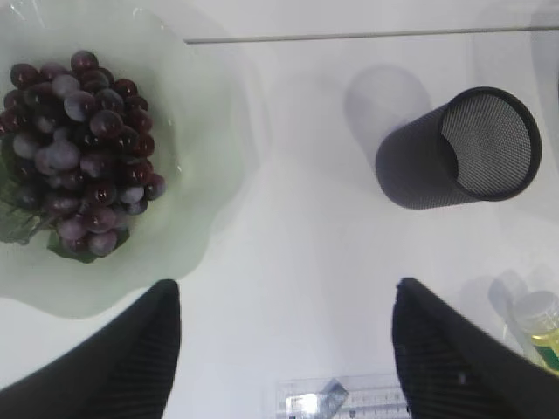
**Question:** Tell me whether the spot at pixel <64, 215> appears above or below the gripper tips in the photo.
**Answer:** The spot at pixel <64, 215> appears above the gripper tips in the photo.

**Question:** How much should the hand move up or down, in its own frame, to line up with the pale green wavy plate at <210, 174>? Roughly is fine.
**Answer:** Move 0.03 m down.

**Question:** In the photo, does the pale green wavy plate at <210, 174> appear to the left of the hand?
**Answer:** yes

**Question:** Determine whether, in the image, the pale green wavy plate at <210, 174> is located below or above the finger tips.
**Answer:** In the image, the pale green wavy plate at <210, 174> is above the finger tips.

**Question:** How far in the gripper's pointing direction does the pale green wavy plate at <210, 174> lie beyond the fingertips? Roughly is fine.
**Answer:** That'd be 0.21 m.

